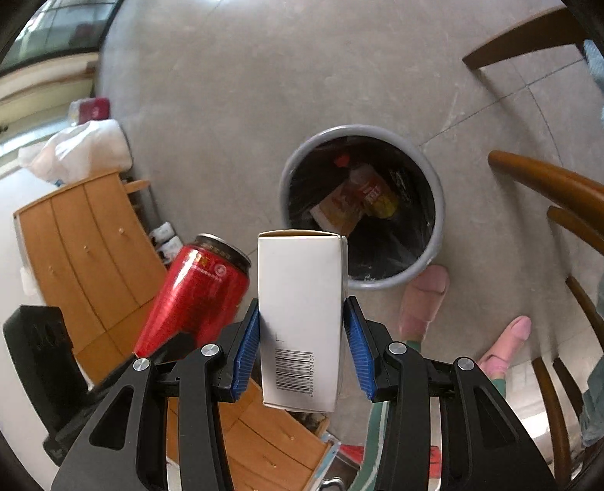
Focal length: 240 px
**Question:** The point at 352,50 — depth? (Unit: centimeters)
**Answer:** around 38cm

**Question:** The point at 392,217 — depth? (Unit: centimeters)
**Answer:** around 44cm

**Question:** The point at 316,90 — depth? (Unit: centimeters)
**Answer:** around 47cm

**Question:** The point at 471,77 — depth? (Unit: centimeters)
**Answer:** around 30cm

**Question:** The point at 210,383 — depth? (Unit: centimeters)
**Answer:** around 6cm

**Question:** The point at 340,124 — depth? (Unit: centimeters)
**Answer:** around 48cm

**Question:** Distance of the point at 169,84 from the lens? (Unit: centimeters)
**Answer:** around 65cm

**Question:** Determine the distance from the point at 392,217 to the point at 210,383. (Unit: centimeters)
**Answer:** around 44cm

